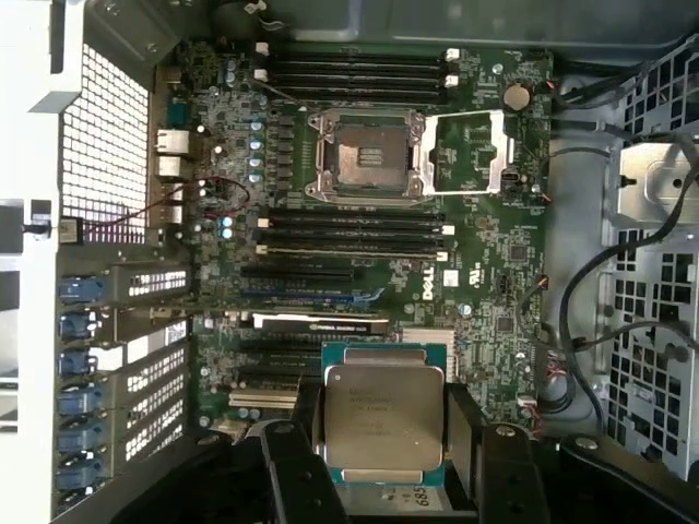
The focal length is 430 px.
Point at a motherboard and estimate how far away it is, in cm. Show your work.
Location: (369, 201)
Endpoints: (183, 237), (543, 242)
Size in the image = √((543 − 183)² + (242 − 237)²) = 360 px
Real size ≈ 29.3 cm
Depth = focal length × real size / size in the image = 430 × 29.3 / 360 = 35.0 cm
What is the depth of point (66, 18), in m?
0.214
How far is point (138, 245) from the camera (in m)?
0.302
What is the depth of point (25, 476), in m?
0.204
